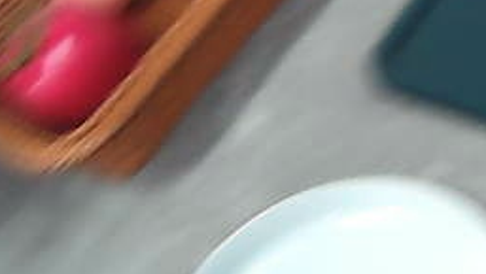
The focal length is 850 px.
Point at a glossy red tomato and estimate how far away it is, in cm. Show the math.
Pixel: (63, 63)
Edges: (17, 108), (112, 13)
Apparent span = √((112 − 17)² + (108 − 13)²) = 134 px
Actual span ≈ 8.1 cm
Distance from the camera = focal length × actual span ÷ apparent span = 850 × 8.1 ÷ 134 = 51.4 cm
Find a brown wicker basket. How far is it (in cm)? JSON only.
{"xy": [201, 25], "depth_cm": 47.5}
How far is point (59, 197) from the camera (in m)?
0.530
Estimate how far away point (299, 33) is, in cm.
53.6
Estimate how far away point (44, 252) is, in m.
0.510
